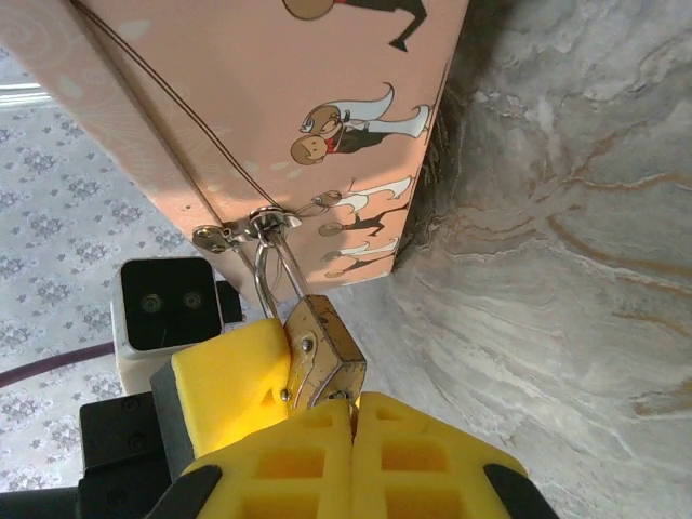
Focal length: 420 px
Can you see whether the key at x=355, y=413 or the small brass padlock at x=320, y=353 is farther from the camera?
The small brass padlock, I'd say.
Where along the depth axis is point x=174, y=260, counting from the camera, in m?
Depth: 0.194 meters.
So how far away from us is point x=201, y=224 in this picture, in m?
Its depth is about 0.138 meters.
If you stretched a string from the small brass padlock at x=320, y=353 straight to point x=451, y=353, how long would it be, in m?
Straight line: 0.108 meters.
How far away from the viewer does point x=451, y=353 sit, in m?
About 0.194 meters.
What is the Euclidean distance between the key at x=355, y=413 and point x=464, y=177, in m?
roughly 0.103 meters
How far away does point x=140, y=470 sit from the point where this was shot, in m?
That's 0.147 meters.
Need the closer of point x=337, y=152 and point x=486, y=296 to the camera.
I'd say point x=337, y=152.
